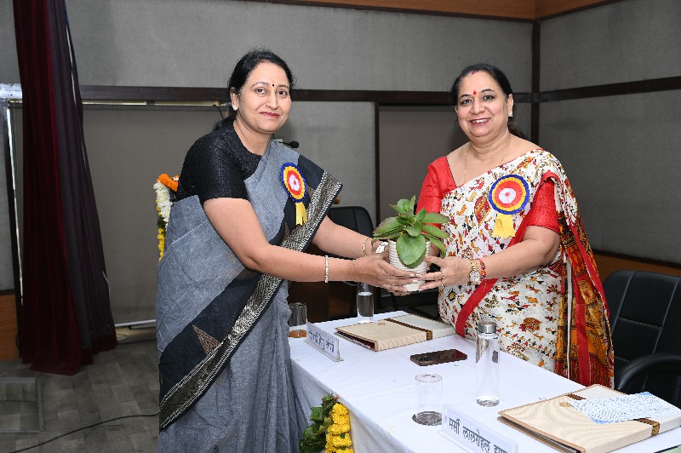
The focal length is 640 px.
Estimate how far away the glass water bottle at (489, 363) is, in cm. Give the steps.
Endpoints: (488, 320), (488, 407)
Actual size: about 20.1 cm
Size in pixels = 407 - 320 = 87 px
Depth = focal length * actual size / size in pixels = 640 * 20.1 / 87 = 147.9 cm
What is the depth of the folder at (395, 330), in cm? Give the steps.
Endpoints: (336, 328), (454, 333)
Actual size: about 37.4 cm
Size in pixels = sqrt((454 - 336)^2 + (333 - 328)^2) = 118 px
Depth = focal length * actual size / size in pixels = 640 * 37.4 / 118 = 202.8 cm
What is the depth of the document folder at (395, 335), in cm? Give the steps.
Endpoints: (336, 328), (453, 333)
Actual size: about 37.4 cm
Size in pixels = sqrt((453 - 336)^2 + (333 - 328)^2) = 117 px
Depth = focal length * actual size / size in pixels = 640 * 37.4 / 117 = 204.6 cm
